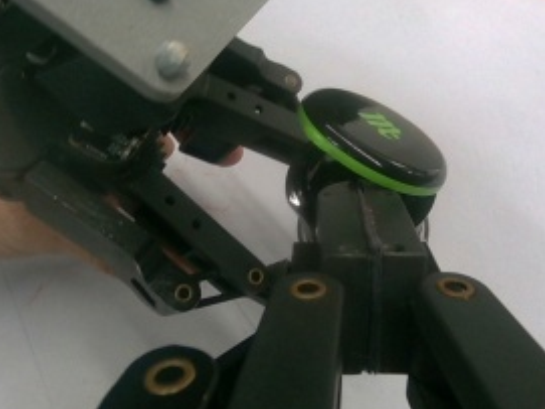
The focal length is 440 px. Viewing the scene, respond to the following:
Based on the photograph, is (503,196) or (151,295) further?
(503,196)

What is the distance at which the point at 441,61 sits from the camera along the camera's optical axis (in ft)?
0.907

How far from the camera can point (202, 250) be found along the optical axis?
0.413ft

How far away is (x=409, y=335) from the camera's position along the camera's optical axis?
0.076 metres

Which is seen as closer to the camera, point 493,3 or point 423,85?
point 423,85

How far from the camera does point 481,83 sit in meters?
0.260

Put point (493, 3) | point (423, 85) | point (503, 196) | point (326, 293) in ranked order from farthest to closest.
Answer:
point (493, 3) → point (423, 85) → point (503, 196) → point (326, 293)

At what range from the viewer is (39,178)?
4.31 inches

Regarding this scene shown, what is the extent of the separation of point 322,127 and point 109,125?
0.054 m

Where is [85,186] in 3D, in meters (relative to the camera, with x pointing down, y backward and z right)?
(-0.005, -0.118, -0.048)

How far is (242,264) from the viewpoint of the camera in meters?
0.130

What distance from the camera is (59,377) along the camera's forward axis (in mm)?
215

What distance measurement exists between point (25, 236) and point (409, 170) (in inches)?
4.95

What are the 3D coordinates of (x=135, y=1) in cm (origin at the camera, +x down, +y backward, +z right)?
(-3.3, -7.2, -2.2)

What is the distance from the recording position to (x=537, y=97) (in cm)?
24.7

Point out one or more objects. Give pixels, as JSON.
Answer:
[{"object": "black lid", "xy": [373, 144]}]

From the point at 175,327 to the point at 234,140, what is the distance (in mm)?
106

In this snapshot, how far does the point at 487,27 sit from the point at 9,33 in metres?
0.285
